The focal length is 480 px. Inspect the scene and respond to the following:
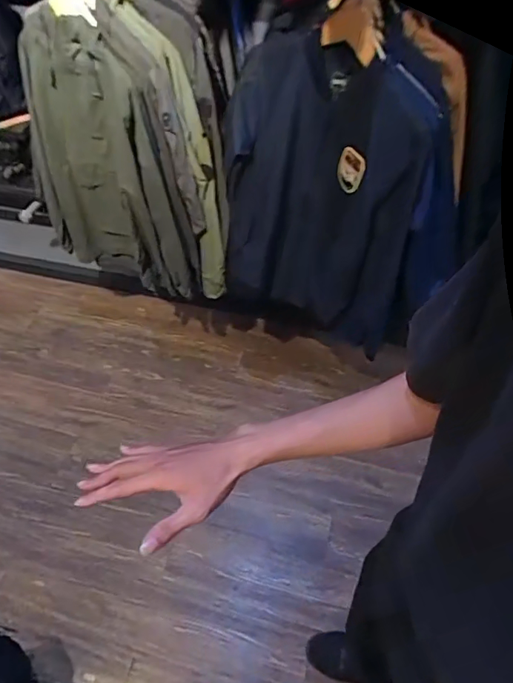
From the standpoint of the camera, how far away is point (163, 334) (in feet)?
6.275

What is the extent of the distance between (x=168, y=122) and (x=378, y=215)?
0.524 meters

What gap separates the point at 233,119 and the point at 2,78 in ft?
2.744

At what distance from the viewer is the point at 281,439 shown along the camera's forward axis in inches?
20.31

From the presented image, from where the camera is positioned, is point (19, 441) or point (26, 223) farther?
point (26, 223)

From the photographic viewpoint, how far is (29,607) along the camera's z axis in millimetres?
1367

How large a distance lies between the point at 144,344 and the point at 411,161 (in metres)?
1.238

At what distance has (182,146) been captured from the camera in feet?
3.802

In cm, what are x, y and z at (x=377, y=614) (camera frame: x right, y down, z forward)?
(15.4, 34.7, 61.2)

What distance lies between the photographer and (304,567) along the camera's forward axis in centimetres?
141.9

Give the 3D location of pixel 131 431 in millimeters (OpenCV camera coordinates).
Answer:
(-434, 313, 1677)

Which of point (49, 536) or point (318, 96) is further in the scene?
point (49, 536)

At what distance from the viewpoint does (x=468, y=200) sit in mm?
1185

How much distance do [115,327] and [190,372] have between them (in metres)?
0.372

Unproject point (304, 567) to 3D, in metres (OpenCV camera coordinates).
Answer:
(0.141, 0.666, 1.419)

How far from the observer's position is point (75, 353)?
185.9cm

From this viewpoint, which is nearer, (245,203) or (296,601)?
(245,203)

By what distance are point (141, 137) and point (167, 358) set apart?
941mm

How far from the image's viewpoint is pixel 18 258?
2175mm

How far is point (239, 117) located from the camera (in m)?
1.094

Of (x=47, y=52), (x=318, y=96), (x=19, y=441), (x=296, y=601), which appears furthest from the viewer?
(x=19, y=441)

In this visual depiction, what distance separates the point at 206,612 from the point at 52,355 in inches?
43.08

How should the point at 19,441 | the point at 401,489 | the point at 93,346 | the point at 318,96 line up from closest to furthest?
the point at 318,96
the point at 401,489
the point at 19,441
the point at 93,346
